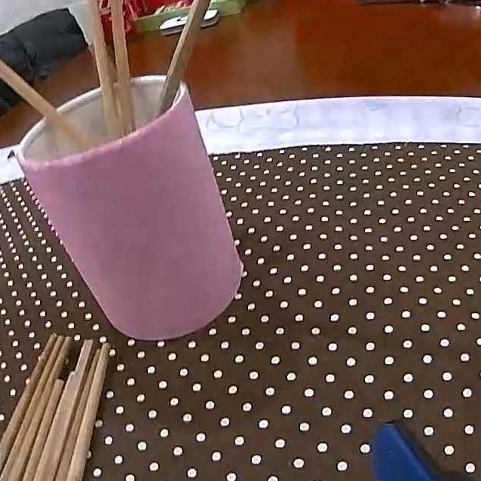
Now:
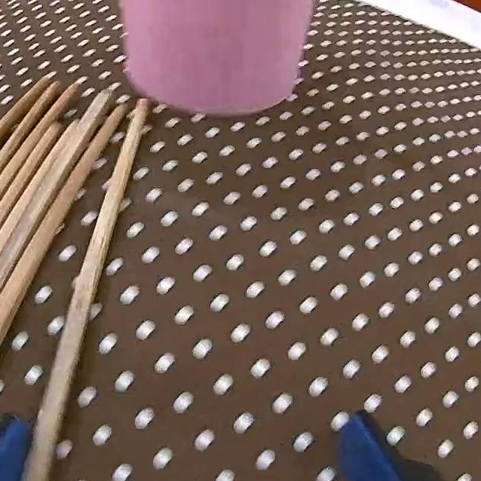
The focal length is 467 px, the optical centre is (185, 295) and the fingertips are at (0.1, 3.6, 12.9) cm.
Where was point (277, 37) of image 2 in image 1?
[199, 269]
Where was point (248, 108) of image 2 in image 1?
[199, 325]
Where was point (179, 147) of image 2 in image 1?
[147, 377]
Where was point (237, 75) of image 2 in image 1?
[178, 306]
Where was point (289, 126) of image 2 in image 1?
[236, 329]
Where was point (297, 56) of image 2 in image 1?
[237, 253]
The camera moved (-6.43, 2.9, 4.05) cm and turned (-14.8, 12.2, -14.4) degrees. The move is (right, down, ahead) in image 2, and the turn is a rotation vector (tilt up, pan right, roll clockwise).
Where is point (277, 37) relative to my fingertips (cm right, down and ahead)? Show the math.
Match in image 1: (199, 269)
Lens distortion: too large to triangulate
Estimated depth ≈ 15.8 cm
Right of the camera ≈ 3.6 cm
Down from the camera ≈ -10.0 cm
Offset = (right, down, depth) − fingertips = (3.6, -10.0, 15.8) − (0.1, 3.6, 12.9) = (3.5, -13.6, 2.9) cm
Is that point where the fingertips would close? no
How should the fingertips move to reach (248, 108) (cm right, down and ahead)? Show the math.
Match in image 1: (199, 325)
Lens distortion: significant, but it mostly cancels in the depth
Without the rotation = (199, 325) rotated by (14.8, -12.2, 14.4) degrees = (106, 193)
Parallax in x = 106 − 248 = -142 px
Pixels from centre = 106 − 185 = -79 px
Depth = (focal length × move right − pixels from centre × move ahead) / parallax = (467 × (-6.43) − (-79) × 4.05) / (-142) = (-3002.81 − (-319.95)) / (-142) = -2682.86 / (-142) = 18.9 cm
Right of the camera ≈ 2.7 cm
Down from the camera ≈ -8.1 cm
Offset = (right, down, depth) − fingertips = (2.7, -8.1, 18.9) − (0.1, 3.6, 12.9) = (2.6, -11.7, 6.0) cm
Is that point where the fingertips would close? no
